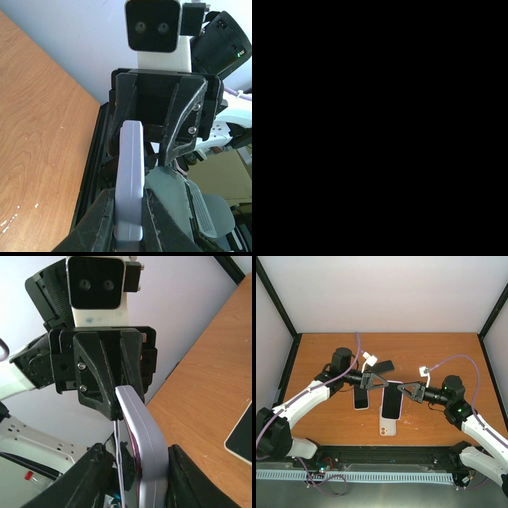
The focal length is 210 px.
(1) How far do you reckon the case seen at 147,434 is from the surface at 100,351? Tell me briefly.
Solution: About 9.0 cm, straight-line.
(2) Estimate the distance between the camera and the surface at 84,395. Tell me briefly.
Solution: Looks like 17.9 cm.
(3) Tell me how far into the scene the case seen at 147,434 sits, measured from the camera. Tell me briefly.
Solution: Maybe 8.2 cm.
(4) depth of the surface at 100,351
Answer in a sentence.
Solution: It's roughly 15.5 cm from the lens.
